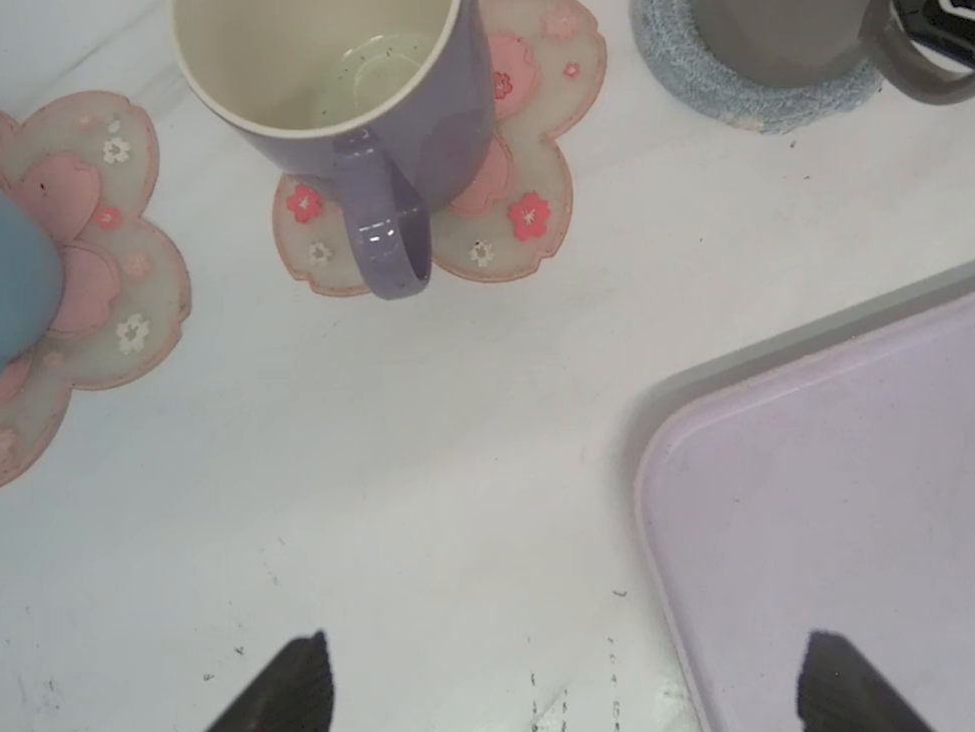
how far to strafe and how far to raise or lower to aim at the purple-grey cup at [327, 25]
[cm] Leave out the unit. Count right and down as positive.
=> (-9.1, -5.8)
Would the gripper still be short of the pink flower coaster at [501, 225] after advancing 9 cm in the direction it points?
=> yes
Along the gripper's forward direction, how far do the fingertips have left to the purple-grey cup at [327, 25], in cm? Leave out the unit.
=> 21.0
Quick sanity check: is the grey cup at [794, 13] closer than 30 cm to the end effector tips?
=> yes
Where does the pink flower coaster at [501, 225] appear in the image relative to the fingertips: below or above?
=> above
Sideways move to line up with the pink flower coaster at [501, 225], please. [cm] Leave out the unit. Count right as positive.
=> -2.7
